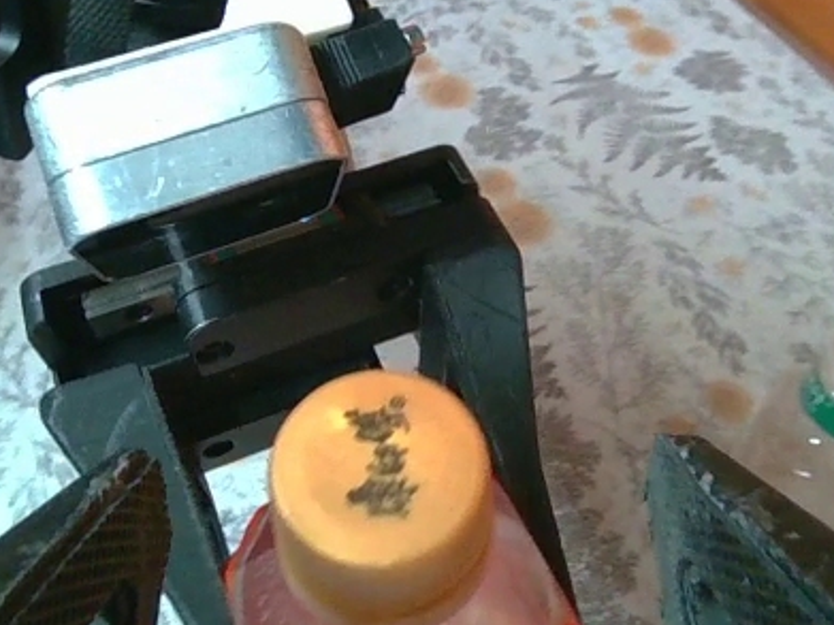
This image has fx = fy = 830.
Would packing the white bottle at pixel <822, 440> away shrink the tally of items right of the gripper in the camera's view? Yes.
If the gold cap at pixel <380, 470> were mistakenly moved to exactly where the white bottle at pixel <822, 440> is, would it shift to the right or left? Right.
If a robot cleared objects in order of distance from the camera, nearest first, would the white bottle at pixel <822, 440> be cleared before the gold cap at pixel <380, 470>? No.
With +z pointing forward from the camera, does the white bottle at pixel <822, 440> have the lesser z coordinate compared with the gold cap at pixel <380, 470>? No.
